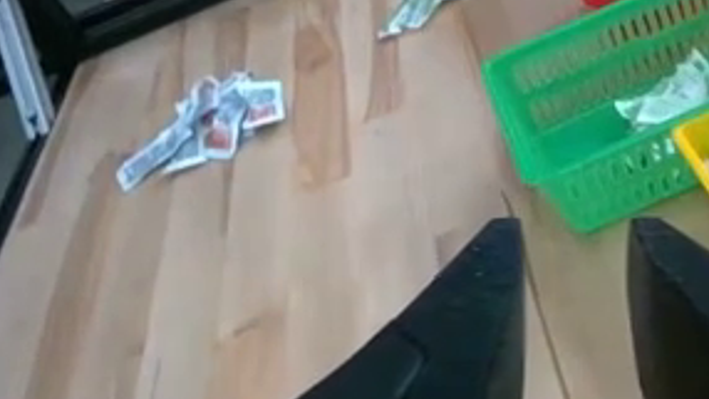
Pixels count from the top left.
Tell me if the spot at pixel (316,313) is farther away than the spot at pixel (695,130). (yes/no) Yes.
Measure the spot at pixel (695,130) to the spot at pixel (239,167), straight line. Roughly 336 millimetres.
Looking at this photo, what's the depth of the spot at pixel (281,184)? Roughly 547 millimetres.
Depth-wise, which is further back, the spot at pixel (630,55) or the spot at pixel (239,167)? The spot at pixel (239,167).
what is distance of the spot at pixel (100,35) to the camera Roughly 828 millimetres.
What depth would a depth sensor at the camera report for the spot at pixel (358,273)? Roughly 456 millimetres.
